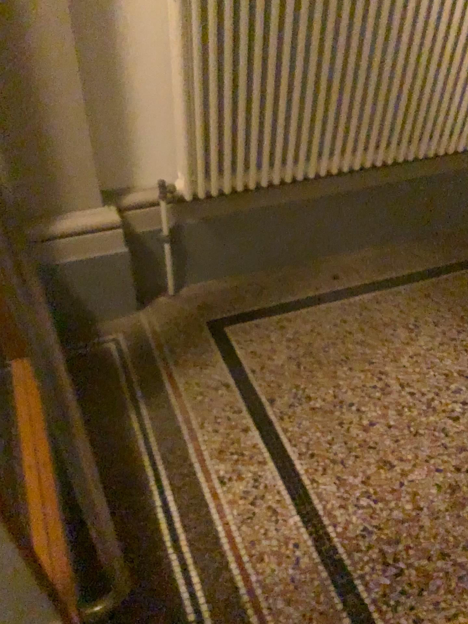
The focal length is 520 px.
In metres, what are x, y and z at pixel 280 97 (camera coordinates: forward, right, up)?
(1.65, 0.15, 0.65)

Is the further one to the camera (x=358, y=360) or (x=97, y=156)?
(x=358, y=360)

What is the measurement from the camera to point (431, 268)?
2.22 meters

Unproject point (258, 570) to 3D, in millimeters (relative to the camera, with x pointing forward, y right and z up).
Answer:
(1271, 61, -643)

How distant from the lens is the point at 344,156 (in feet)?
6.18

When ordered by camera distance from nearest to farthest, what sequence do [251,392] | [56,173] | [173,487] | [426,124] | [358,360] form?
1. [173,487]
2. [56,173]
3. [251,392]
4. [358,360]
5. [426,124]

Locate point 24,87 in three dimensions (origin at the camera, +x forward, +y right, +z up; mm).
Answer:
(1383, -550, 574)

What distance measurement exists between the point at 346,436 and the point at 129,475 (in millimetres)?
641

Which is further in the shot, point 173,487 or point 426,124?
point 426,124

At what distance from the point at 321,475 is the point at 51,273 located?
1056mm

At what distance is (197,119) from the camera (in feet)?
5.27

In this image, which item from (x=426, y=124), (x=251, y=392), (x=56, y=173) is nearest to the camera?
(x=56, y=173)

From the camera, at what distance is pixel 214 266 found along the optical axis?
2062 millimetres

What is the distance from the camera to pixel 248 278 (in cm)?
212

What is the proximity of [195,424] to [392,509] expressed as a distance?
1.97 ft

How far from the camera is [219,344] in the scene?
1.85 metres

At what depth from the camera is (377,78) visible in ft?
5.67

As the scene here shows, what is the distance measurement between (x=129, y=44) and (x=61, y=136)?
33 cm

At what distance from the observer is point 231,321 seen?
193 centimetres

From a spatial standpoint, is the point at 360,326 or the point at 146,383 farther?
the point at 360,326

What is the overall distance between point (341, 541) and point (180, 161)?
126cm

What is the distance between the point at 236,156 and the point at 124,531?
46.4 inches

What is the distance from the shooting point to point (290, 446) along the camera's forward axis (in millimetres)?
1539
